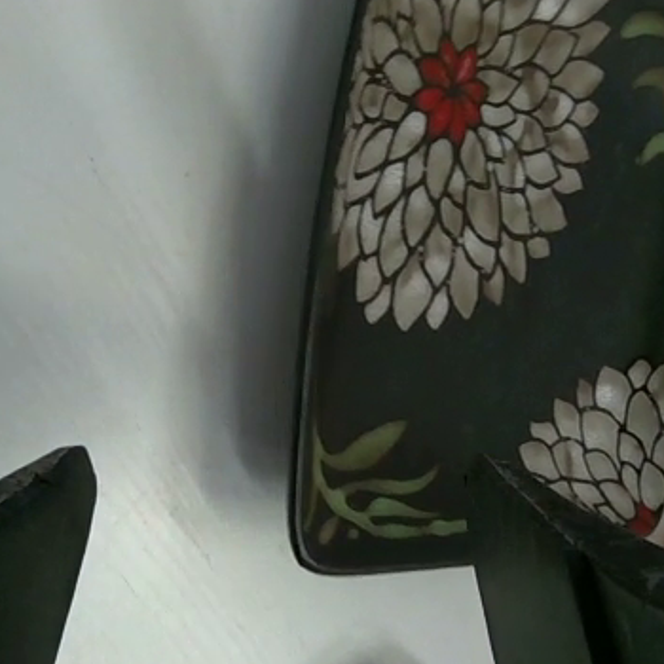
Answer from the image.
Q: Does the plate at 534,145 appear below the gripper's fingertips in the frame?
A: no
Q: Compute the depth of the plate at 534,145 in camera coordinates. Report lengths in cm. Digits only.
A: 24.7
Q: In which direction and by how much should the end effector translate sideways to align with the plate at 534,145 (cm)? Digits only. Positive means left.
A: -8.1
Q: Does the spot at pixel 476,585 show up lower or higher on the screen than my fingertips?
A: lower
